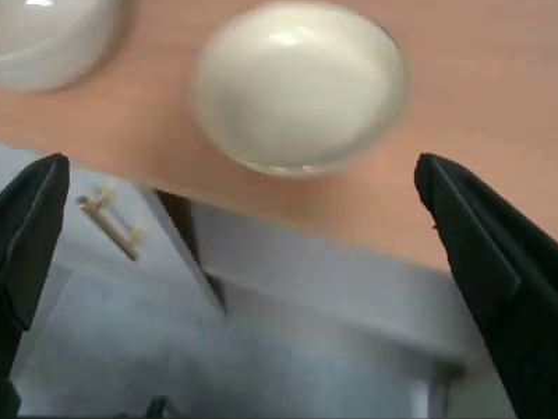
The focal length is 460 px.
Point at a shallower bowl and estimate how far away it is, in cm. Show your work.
Pixel: (299, 84)
Endpoints: (191, 89), (406, 89)
Size in pixels = 406 - 191 = 215 px
True size ~ 14.0 cm
Depth = focal length * true size / size in pixels = 460 * 14.0 / 215 = 30.0 cm
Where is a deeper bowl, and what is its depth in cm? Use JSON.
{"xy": [25, 6], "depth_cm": 38.5}
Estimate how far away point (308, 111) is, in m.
0.313
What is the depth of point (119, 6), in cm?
33.5
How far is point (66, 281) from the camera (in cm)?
109.5
